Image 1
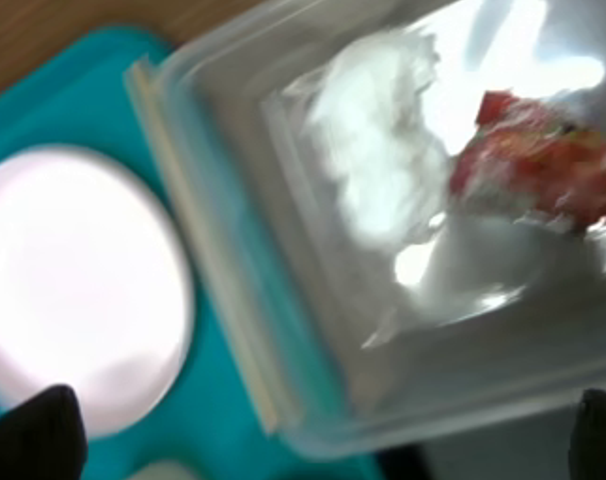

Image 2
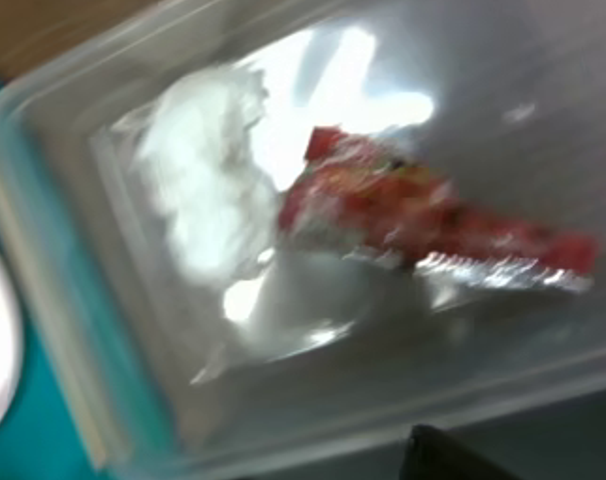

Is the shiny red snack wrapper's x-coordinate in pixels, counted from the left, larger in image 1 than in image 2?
Yes
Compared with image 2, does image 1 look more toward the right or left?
Left
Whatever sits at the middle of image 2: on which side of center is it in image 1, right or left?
Right
